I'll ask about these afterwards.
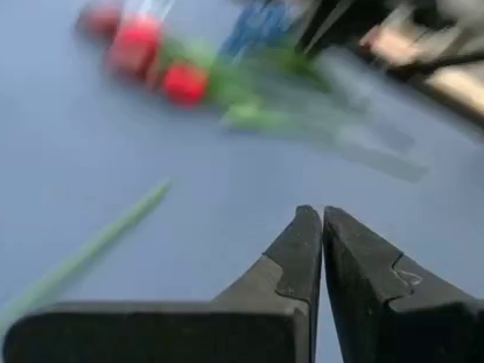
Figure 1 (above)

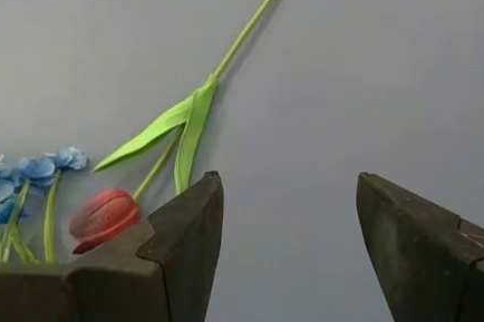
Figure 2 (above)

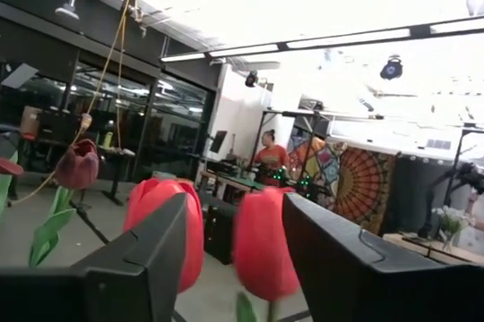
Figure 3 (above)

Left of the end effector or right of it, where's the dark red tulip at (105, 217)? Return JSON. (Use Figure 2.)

{"value": "left"}

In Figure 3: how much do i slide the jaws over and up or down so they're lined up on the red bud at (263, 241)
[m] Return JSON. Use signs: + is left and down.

{"left_m": -0.009, "down_m": 0.017}

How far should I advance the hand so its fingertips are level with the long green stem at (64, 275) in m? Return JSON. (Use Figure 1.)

{"value_m": 0.110}

